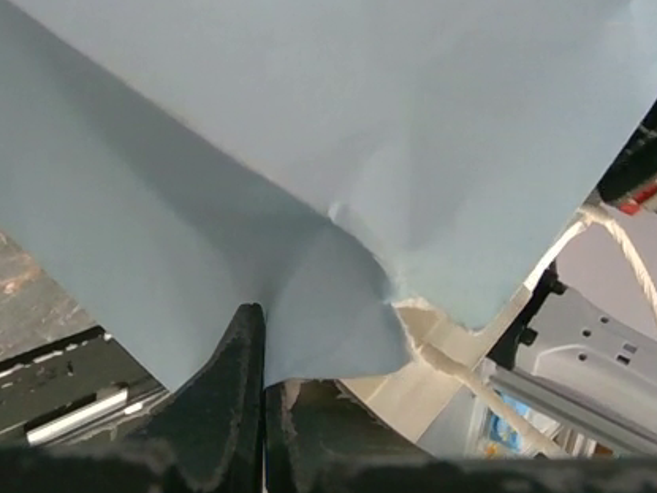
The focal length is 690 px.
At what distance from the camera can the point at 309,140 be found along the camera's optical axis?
0.109 meters

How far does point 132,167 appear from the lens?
0.435 ft

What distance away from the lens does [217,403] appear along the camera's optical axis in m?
0.088

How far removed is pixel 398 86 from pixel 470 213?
0.026 meters

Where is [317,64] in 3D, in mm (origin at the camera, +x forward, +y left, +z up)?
(116, 2, 31)

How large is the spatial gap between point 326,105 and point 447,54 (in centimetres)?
2.2

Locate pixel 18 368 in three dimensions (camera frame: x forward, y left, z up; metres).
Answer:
(0.374, 0.175, -0.069)

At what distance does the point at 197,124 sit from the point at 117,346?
0.341m

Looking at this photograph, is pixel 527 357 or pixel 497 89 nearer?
pixel 497 89

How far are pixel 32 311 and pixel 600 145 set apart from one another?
0.336m

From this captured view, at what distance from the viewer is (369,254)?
0.333 ft

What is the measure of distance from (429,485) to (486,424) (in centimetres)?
101.5

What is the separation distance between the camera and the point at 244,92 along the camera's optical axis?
115 millimetres

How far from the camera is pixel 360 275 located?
0.342 ft

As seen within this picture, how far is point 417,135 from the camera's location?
0.356 ft

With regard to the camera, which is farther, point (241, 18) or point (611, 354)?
point (611, 354)

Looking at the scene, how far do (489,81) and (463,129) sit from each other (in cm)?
1.1

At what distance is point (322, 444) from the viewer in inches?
2.97

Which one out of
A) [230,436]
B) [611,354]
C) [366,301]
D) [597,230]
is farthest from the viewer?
[597,230]

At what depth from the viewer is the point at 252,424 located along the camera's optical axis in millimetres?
86

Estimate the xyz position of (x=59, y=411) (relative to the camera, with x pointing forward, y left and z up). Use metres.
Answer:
(0.407, 0.164, -0.100)

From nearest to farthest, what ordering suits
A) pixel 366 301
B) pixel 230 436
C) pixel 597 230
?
pixel 230 436, pixel 366 301, pixel 597 230

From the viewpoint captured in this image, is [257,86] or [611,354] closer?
[257,86]
